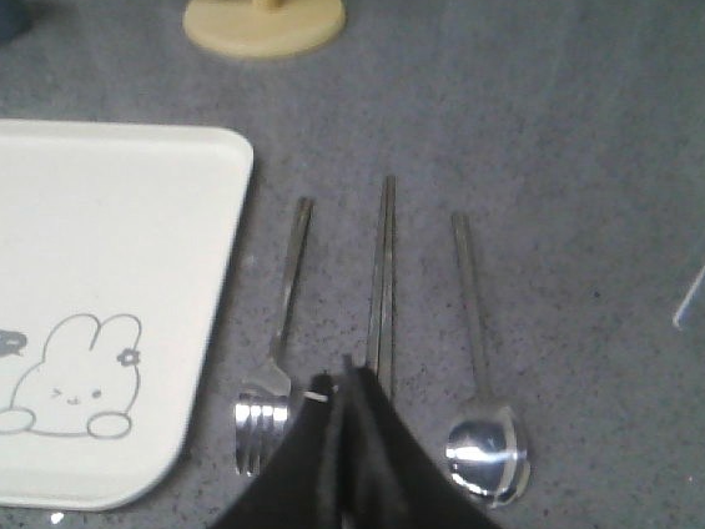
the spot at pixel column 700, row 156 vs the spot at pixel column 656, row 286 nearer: The spot at pixel column 656, row 286.
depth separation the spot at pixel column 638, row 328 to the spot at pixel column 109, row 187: 0.071 m.
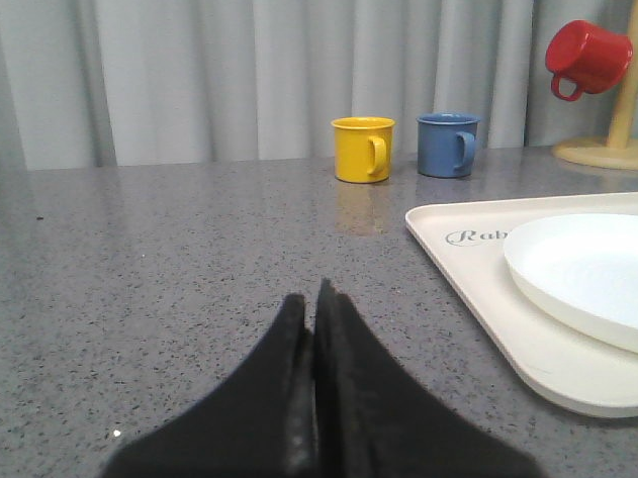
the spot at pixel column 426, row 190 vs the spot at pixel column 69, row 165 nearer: The spot at pixel column 426, row 190.
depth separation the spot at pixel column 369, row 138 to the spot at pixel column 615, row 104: 0.117 m.
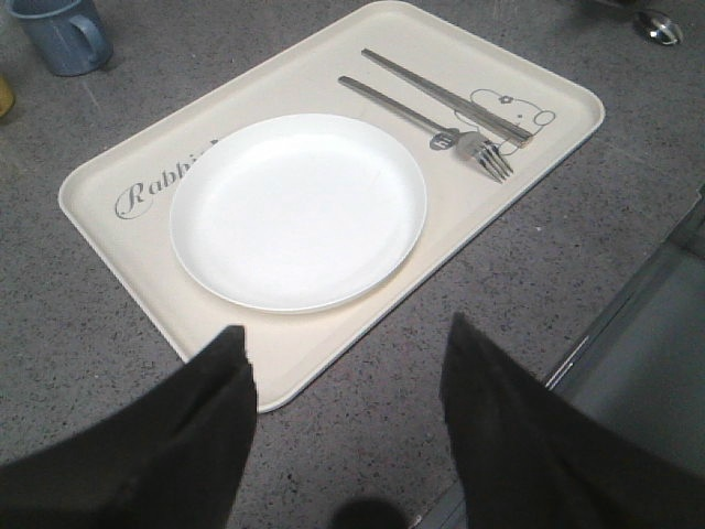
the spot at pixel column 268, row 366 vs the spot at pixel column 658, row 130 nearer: The spot at pixel column 268, row 366.
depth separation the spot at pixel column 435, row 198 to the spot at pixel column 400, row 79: 0.088 m.
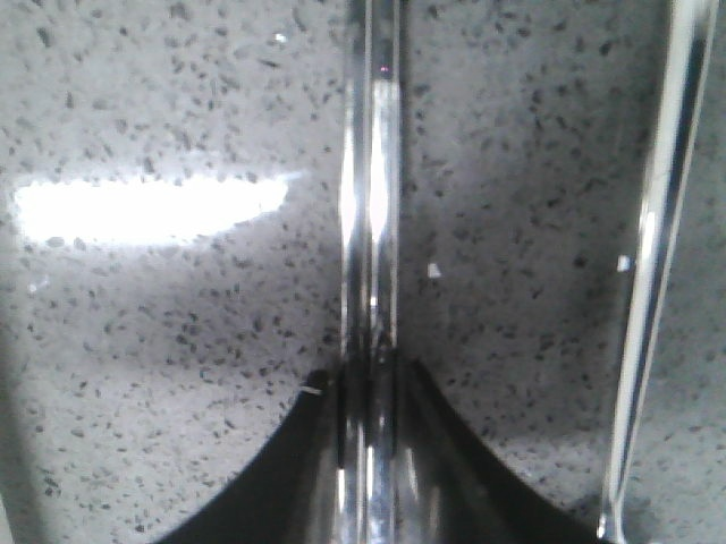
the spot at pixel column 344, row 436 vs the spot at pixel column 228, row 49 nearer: The spot at pixel column 228, row 49.
